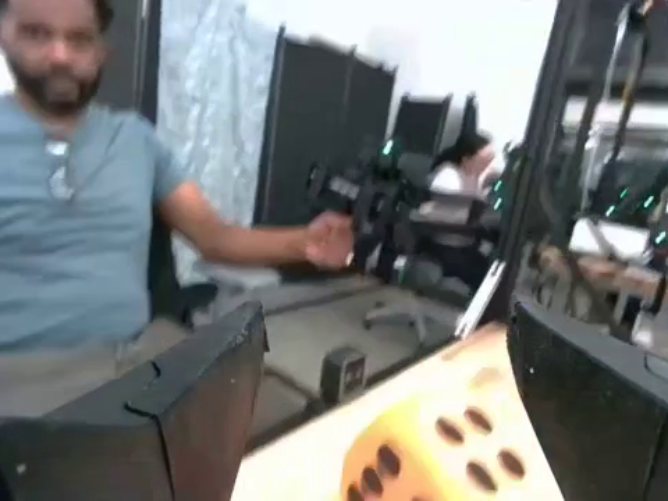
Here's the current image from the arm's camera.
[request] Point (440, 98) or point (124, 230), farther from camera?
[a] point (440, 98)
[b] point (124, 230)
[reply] a
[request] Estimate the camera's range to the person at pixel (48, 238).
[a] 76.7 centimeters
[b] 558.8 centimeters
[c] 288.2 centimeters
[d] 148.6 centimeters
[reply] a
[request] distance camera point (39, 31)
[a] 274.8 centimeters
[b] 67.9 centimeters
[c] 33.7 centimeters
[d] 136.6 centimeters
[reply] b
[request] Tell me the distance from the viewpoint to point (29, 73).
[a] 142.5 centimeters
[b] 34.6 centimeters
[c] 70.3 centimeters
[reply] c
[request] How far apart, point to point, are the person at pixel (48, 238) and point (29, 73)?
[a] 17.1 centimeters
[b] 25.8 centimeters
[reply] b
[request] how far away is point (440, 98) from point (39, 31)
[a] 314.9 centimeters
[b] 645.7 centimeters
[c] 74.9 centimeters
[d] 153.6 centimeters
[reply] a
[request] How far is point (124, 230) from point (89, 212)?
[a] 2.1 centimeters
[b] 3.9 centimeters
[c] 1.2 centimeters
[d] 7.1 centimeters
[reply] d
